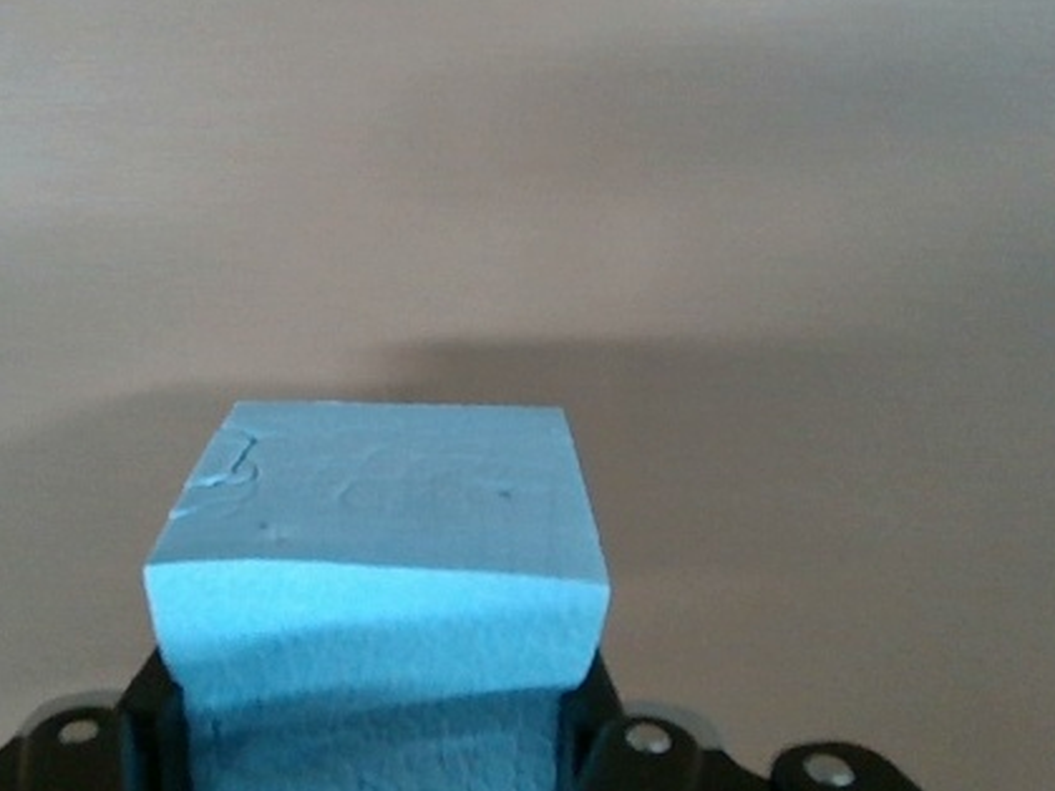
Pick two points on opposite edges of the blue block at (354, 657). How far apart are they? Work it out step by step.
Real size ≈ 5.3 cm
Endpoints: (164, 657), (592, 657)
Size in the image = 592 − 164 = 428 px
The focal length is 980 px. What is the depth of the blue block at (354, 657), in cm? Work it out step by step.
Depth = focal length × real size / size in the image = 980 × 5.3 / 428 = 12.1 cm
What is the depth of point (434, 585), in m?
0.117
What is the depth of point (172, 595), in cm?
11.7
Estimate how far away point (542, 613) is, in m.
0.120
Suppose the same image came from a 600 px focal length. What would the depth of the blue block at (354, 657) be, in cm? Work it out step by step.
Depth = focal length × real size / size in the image = 600 × 5.3 / 428 = 7.4 cm
